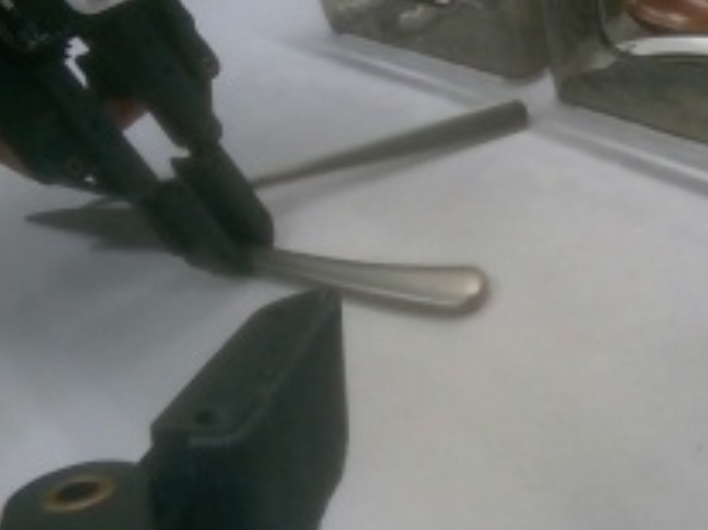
point (299,405) camera range - 8.3 cm
depth reading for point (135,15) - 25.8 cm
deeper object, point (107,336) vs point (490,312) - Point (107,336)
depth order point (275,244) vs point (528,470) - farther - Point (275,244)
point (545,152) depth (from camera) - 28.6 cm
